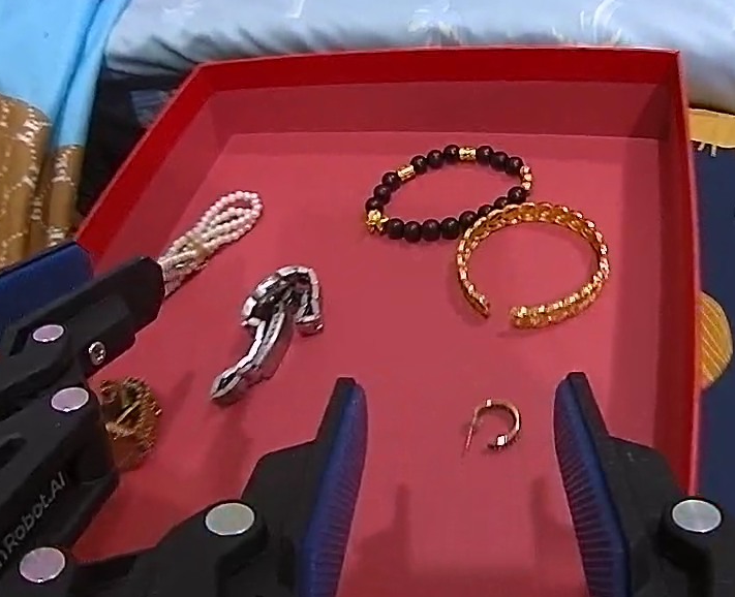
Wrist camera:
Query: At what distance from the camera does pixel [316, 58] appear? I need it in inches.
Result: I'd estimate 11.3 inches.
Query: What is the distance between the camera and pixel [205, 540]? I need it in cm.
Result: Around 7.7 centimetres.
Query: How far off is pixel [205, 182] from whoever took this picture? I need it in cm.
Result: About 32.6 centimetres.
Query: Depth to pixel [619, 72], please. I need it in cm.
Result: 24.4 centimetres, roughly.
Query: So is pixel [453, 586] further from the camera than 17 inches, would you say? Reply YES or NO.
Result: NO
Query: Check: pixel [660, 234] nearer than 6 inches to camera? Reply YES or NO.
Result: NO
